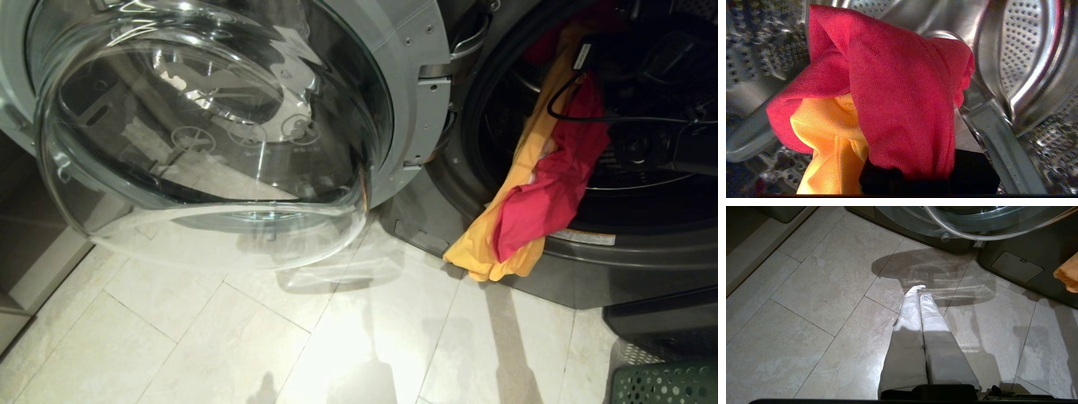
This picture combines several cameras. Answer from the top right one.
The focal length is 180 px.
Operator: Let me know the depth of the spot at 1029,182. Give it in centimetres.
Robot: 35.7 cm.
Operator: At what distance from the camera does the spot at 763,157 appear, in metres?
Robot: 0.400 m.
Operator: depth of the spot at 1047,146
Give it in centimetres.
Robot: 38.4 cm.
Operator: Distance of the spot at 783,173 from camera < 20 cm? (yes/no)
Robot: No.
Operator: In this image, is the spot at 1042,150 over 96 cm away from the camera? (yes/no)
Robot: No.
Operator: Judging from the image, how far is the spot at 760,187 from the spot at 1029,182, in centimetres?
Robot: 55.2 cm.
